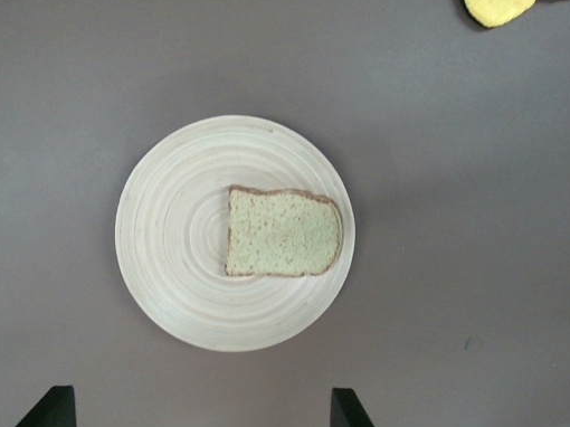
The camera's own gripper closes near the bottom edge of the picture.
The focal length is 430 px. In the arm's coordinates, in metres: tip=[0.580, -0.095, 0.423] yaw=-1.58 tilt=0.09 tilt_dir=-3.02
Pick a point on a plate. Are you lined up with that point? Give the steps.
Plate: at (172, 246)
Spot straight below the gripper: (218, 240)
Offset right in the image ≈ -0.061 m
Offset up in the image ≈ -0.006 m
Image right, in the arm's axes = (cos(yaw), sin(yaw)) = (cos(-1.58), sin(-1.58)) = (-0.009, -1.000)
Image up, in the arm's axes = (-sin(yaw), cos(yaw)) = (1.000, -0.009)
Move = offset right × image right + offset up × image up = -0.061 × (-0.009, -1.000) + (-0.006) × (1.000, -0.009) = (-0.005, 0.061) m
New position = tip + move = (0.580, -0.095) + (-0.005, 0.061) = (0.575, -0.034) m
Distance to move = √((-0.005)² + 0.061²) = 0.061 m
Lined up (within 0.02 m)? 0.061 ≥ 0.02, so no
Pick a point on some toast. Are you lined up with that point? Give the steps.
Toast: at (283, 231)
Spot straight below the gripper: (218, 240)
Offset right in the image ≈ 0.083 m
Offset up in the image ≈ 0.013 m
Image right, in the arm's axes = (cos(yaw), sin(yaw)) = (cos(-1.58), sin(-1.58)) = (-0.009, -1.000)
Image up, in the arm's axes = (-sin(yaw), cos(yaw)) = (1.000, -0.009)
Move = offset right × image right + offset up × image up = 0.083 × (-0.009, -1.000) + 0.013 × (1.000, -0.009) = (0.012, -0.083) m
New position = tip + move = (0.580, -0.095) + (0.012, -0.083) = (0.592, -0.178) m
Distance to move = √(0.012² + (-0.083)²) = 0.084 m
Lined up (within 0.02 m)? 0.084 ≥ 0.02, so no
